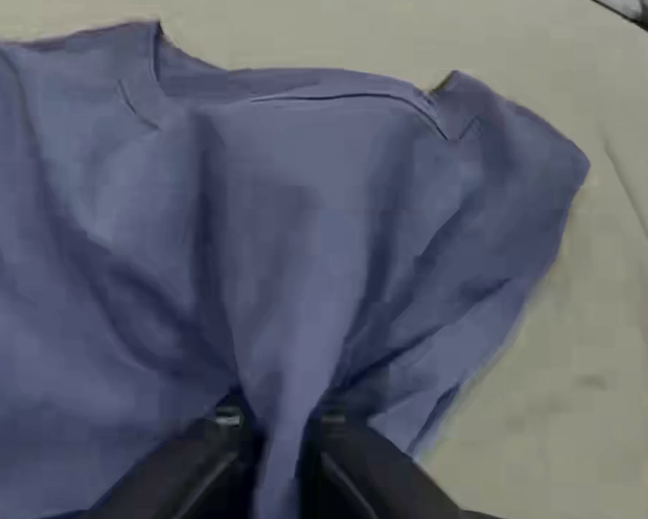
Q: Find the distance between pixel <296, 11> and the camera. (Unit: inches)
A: 10.5 inches.
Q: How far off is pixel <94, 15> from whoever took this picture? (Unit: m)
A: 0.229 meters.
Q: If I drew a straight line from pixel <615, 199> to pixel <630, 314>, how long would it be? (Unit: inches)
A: 3.2 inches.
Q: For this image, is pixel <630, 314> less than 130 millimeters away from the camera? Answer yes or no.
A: No.
